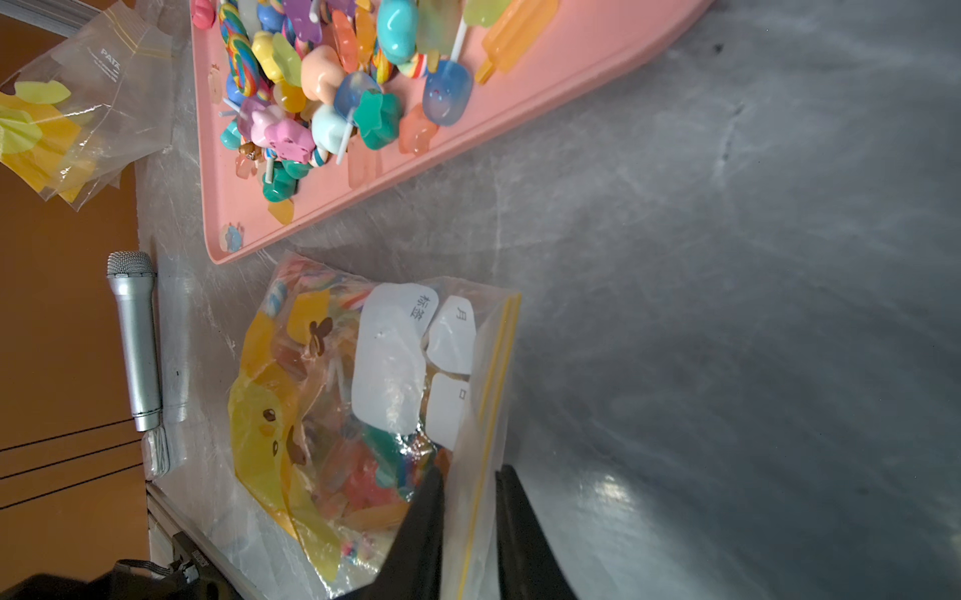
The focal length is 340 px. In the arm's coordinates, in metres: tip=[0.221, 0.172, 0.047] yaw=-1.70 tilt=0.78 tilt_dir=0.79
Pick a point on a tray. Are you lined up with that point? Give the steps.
Tray: pixel (598, 40)
Going straight down, the gripper lands at: (534, 437)
Gap right in the image ≈ 0.022 m
Gap up in the image ≈ 0.123 m
Image right, in the arm's axes = (cos(yaw), sin(yaw)) = (cos(-1.70), sin(-1.70)) = (-0.129, -0.992)
Image up, in the arm's axes = (-sin(yaw), cos(yaw)) = (0.992, -0.129)
Move = gap right × image right + gap up × image up = 0.022 × (-0.129, -0.992) + 0.123 × (0.992, -0.129) = (0.119, -0.038) m
Target = tip + move = (0.221, 0.172) + (0.119, -0.038) = (0.340, 0.134) m
Distance to move = √(0.119² + (-0.038)²) = 0.125 m
Lined up (within 0.02 m)? 0.125 ≥ 0.02, so no
